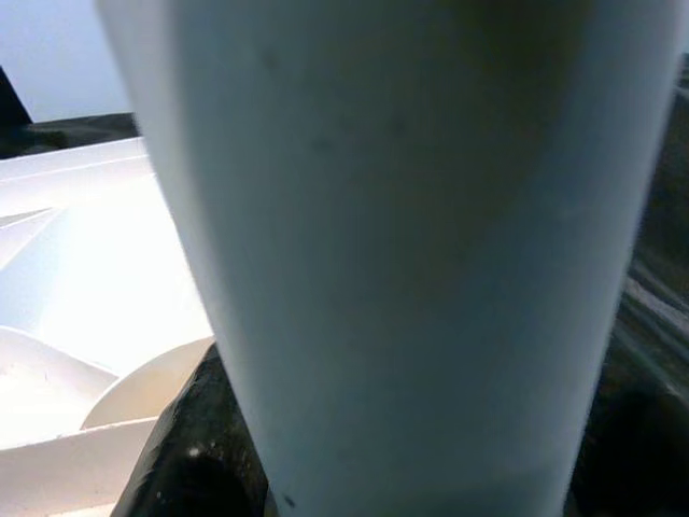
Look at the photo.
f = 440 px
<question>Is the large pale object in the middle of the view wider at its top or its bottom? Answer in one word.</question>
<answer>Top</answer>
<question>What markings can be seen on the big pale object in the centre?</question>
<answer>It is mostly plain, with a few small, faint dark specks.</answer>
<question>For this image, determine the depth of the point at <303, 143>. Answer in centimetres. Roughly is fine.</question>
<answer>4</answer>
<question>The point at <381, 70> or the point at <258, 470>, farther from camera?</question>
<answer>point at <258, 470></answer>
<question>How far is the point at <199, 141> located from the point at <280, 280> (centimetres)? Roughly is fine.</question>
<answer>2</answer>
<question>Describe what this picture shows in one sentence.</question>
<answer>A smooth, pale grey-white object that narrows toward the bottom fills the middle of the view, with a bright white item with curved parts on the left and dark areas around it.</answer>
